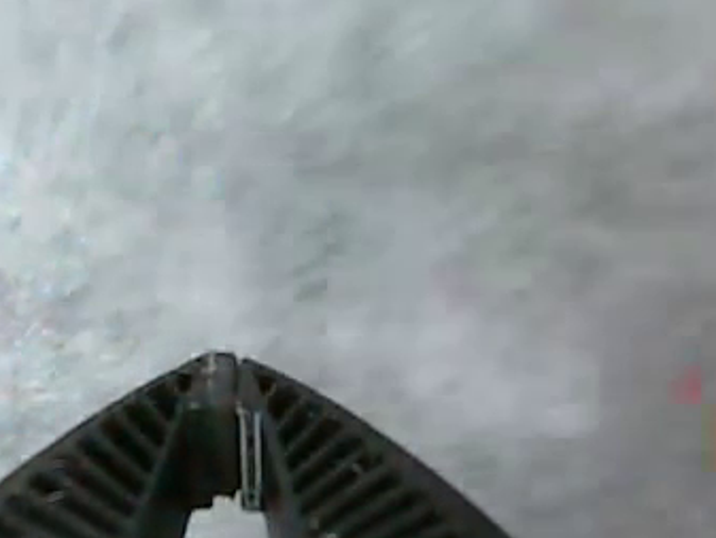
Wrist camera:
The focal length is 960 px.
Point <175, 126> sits 4.8 inches from the camera.
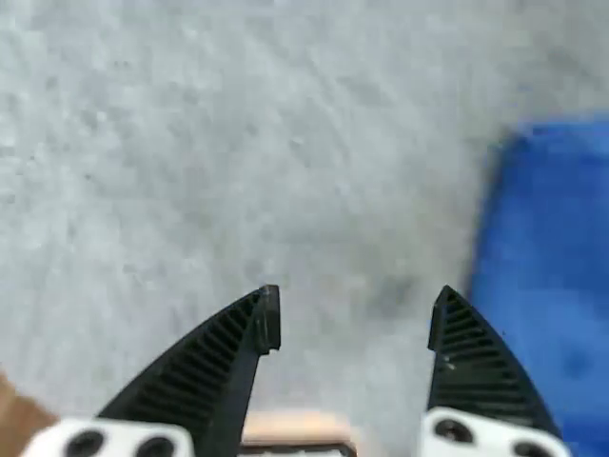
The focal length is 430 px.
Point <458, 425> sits 2.9 inches from the camera.
